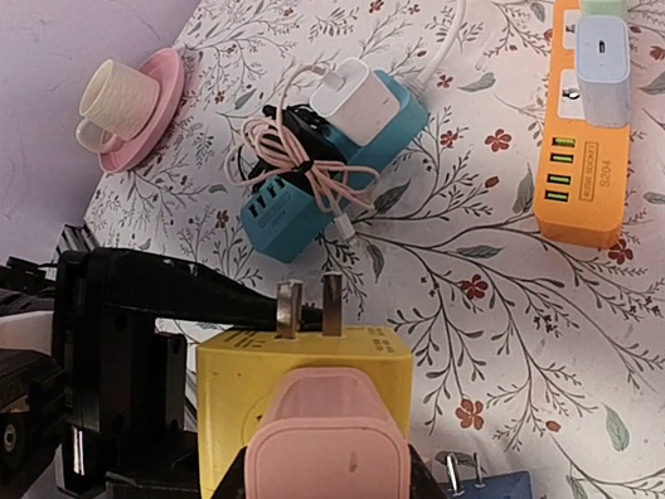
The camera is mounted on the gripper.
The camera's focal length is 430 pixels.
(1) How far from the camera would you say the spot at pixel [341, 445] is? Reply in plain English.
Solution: About 7.0 cm.
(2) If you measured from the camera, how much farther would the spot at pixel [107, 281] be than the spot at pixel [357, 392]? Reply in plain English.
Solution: About 5.1 cm.
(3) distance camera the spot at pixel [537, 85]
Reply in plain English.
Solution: Somewhere near 25.0 cm.
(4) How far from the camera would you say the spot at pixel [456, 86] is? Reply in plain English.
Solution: It's roughly 28.6 cm from the lens.
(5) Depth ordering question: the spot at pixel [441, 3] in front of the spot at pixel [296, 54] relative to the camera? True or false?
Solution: true
